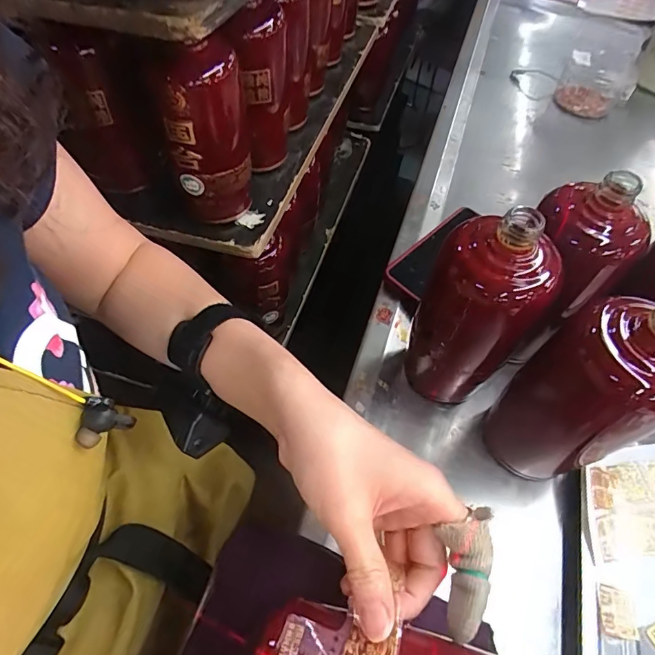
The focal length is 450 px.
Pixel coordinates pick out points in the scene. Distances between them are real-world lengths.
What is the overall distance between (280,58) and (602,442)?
0.447m

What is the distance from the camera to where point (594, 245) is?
325 mm

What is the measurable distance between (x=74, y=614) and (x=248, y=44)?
0.489 m

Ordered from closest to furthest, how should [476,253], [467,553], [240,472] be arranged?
[467,553], [476,253], [240,472]

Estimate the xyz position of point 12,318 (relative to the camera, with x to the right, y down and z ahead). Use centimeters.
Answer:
(-12.9, -0.4, 18.3)

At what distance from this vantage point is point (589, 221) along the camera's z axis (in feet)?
1.066

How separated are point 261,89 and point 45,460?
0.399 m

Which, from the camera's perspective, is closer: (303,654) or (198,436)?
(303,654)

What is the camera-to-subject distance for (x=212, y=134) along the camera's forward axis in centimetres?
40.5

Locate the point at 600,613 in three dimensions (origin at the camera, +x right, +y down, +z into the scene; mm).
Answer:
(197, 206, 321)

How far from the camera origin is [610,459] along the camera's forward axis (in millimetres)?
388

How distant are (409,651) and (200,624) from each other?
5.54 inches

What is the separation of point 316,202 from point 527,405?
17.65 inches

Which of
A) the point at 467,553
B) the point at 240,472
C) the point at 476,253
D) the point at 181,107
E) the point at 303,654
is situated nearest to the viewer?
the point at 303,654

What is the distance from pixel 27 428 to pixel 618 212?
377 mm

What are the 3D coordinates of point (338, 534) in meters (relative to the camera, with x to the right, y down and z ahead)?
(0.006, 0.107, 0.231)

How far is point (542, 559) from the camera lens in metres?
0.415

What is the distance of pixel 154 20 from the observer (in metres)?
0.299

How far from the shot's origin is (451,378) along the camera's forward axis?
389 mm

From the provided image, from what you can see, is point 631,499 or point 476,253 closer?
point 476,253

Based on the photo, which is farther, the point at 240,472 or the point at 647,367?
the point at 240,472

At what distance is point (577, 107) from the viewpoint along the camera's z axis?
29.68 inches

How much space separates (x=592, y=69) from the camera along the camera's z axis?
0.723 meters
